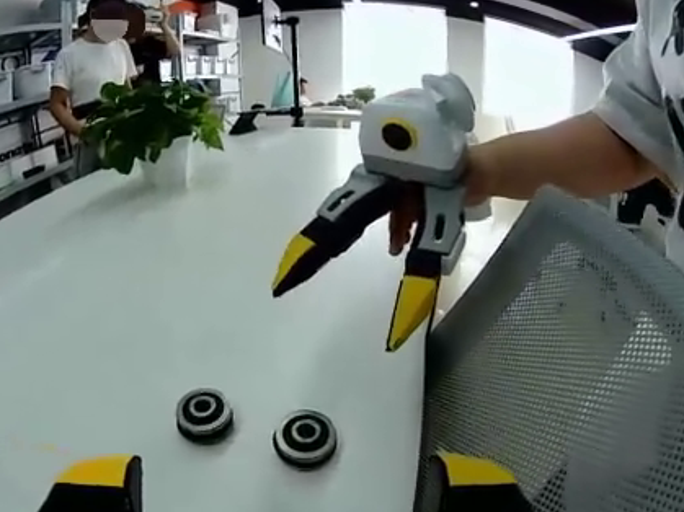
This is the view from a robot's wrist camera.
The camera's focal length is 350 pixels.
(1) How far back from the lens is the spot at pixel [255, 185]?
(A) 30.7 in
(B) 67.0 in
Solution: A
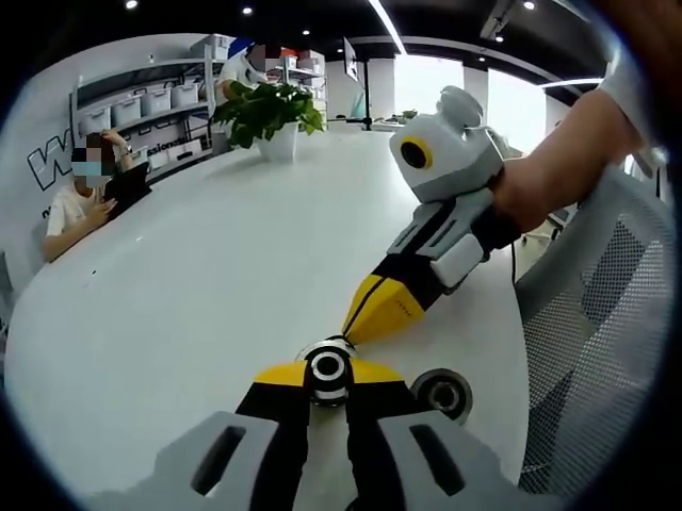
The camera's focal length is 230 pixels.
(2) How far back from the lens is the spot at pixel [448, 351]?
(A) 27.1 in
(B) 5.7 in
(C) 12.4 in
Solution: B
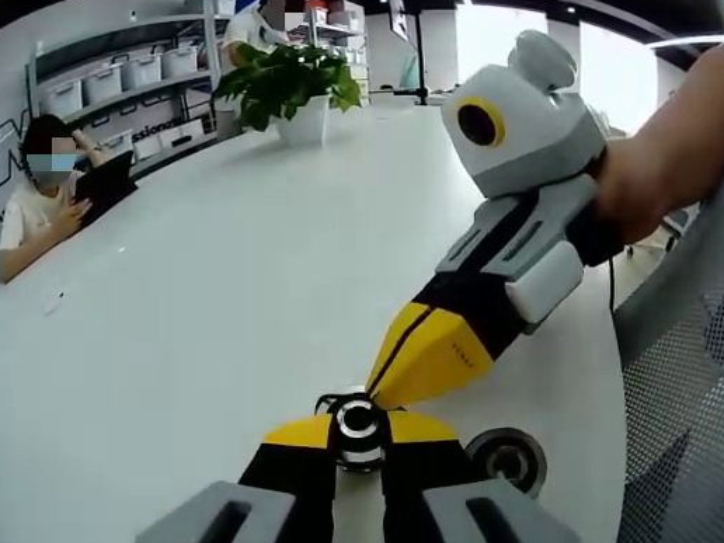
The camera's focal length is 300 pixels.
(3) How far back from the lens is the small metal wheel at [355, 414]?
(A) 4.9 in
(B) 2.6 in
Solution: A
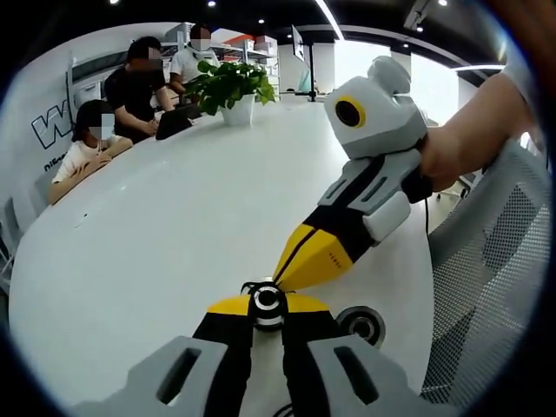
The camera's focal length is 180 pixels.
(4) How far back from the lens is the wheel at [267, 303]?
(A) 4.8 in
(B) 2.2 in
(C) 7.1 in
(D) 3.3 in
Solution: A
